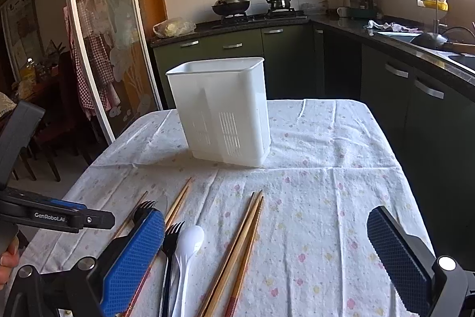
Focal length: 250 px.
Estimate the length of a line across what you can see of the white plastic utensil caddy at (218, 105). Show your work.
True span ≈ 16.5 cm
Edges: (214, 59), (223, 162)
Span in the image = √((223 - 214)² + (162 - 59)²) = 103 px
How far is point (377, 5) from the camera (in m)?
1.581
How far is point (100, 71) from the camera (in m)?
1.111
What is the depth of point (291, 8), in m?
1.951
